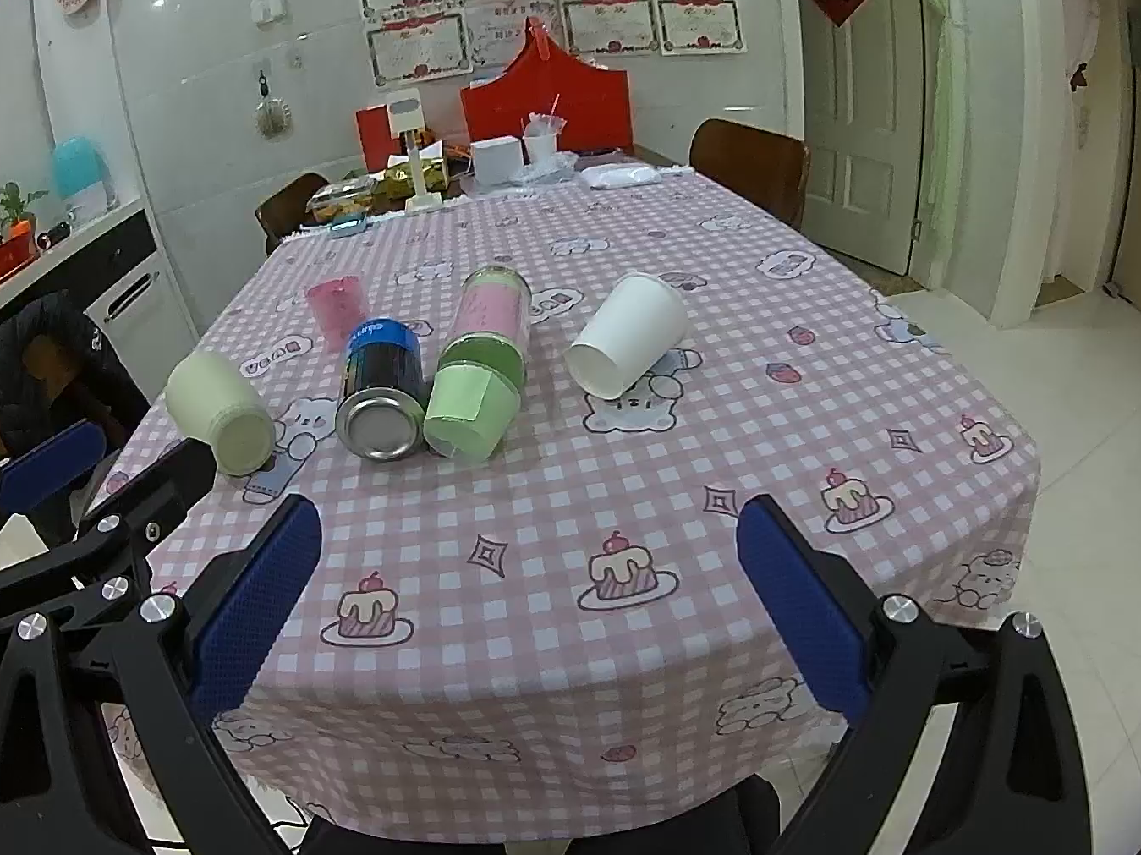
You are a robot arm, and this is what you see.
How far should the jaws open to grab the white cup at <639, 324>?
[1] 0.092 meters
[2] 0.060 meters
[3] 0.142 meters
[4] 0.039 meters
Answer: [2]
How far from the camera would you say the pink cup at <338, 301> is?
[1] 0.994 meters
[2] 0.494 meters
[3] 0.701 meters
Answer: [2]
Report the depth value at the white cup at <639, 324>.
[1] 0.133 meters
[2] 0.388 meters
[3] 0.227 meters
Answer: [2]
